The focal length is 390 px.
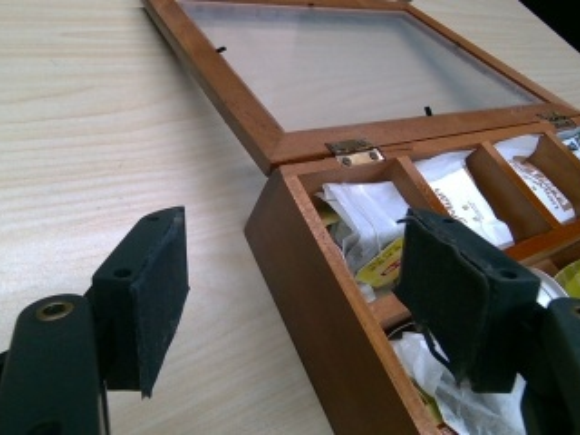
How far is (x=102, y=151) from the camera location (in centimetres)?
19.1

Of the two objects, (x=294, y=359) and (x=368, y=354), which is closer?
(x=368, y=354)

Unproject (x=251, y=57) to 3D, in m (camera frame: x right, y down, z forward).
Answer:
(-0.028, -0.114, 0.278)

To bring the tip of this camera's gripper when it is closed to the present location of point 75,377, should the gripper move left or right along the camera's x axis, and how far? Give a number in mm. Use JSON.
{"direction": "left", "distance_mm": 30}

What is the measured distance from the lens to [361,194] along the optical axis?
6.87 inches

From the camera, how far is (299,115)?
0.856 feet

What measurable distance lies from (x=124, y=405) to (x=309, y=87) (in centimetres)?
22.8

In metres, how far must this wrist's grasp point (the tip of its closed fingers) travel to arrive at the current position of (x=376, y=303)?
0.041

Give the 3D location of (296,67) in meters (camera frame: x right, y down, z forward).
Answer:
(0.004, -0.110, 0.290)

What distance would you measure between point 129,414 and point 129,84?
176mm

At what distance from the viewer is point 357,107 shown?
11.37 inches

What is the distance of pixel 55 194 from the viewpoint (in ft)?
0.557

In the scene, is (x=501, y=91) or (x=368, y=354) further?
(x=501, y=91)

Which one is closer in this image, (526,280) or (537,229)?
(526,280)

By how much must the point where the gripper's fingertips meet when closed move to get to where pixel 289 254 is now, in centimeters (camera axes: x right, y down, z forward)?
(-0.2, 0.7, 4.6)

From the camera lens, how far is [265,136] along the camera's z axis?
6.73 inches

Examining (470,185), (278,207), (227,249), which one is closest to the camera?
(278,207)

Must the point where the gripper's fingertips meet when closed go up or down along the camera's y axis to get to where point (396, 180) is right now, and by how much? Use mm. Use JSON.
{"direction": "up", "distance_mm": 25}

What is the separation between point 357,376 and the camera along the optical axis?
5.34 inches

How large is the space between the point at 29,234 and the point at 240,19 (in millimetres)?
228

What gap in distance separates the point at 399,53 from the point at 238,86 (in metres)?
0.219

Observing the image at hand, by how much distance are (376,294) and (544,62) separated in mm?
431

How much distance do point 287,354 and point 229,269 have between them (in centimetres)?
4.5

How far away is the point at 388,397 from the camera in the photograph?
0.409 feet

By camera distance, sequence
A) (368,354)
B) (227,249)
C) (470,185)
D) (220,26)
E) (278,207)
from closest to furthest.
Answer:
(368,354), (278,207), (227,249), (470,185), (220,26)

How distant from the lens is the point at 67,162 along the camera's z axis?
0.181 meters

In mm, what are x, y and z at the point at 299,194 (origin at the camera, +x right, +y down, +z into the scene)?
(3, -9, 151)
